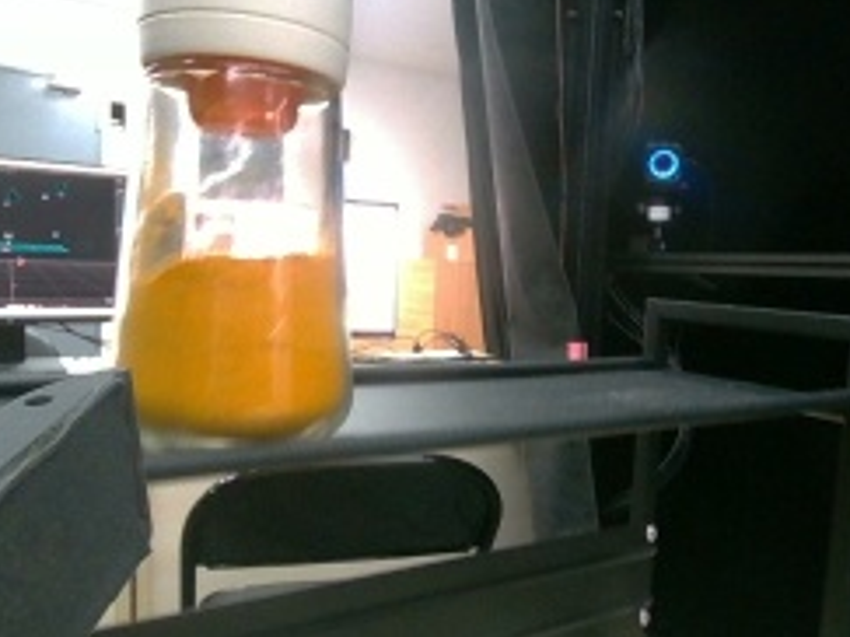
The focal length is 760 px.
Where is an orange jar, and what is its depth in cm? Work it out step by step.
Pixel: (239, 201)
Edges: (141, 185), (337, 185)
Size in the image = 337 - 141 = 196 px
Physical size ≈ 5.4 cm
Depth = focal length * physical size / size in the image = 760 * 5.4 / 196 = 20.9 cm
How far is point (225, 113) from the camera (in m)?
0.205
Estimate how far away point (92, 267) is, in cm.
172.1
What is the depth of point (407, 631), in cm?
30.5
